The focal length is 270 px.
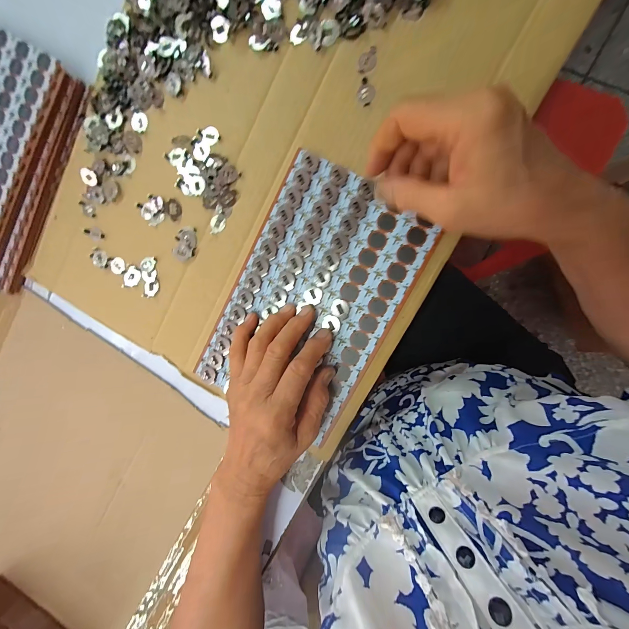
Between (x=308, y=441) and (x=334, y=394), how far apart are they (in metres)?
0.050

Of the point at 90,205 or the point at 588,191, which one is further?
the point at 90,205

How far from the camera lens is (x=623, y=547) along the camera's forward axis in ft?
0.476

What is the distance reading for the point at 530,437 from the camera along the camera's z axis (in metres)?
0.204

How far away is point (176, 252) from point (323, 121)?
196 millimetres

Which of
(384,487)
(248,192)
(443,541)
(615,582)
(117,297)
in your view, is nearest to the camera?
(615,582)

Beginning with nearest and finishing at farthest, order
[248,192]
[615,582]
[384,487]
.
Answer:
[615,582]
[384,487]
[248,192]

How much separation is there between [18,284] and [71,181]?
0.139 m

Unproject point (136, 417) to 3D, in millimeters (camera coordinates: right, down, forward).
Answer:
(-296, 171, 446)

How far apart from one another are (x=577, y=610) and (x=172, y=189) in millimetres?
421

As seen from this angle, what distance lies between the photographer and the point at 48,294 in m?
0.322

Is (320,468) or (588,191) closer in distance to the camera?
(588,191)

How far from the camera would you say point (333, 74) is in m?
0.249

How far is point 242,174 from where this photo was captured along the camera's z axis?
0.270 meters

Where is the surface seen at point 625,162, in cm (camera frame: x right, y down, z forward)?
(70.6, -34.5, 60.8)

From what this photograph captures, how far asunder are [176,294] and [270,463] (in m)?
0.198

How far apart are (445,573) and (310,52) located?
0.430 meters

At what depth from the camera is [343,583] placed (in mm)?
205

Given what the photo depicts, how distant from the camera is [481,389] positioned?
0.266 meters

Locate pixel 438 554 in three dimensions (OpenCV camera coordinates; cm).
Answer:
(8.5, 16.3, 18.2)

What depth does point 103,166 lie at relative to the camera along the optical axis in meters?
0.291

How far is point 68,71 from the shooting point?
0.928ft
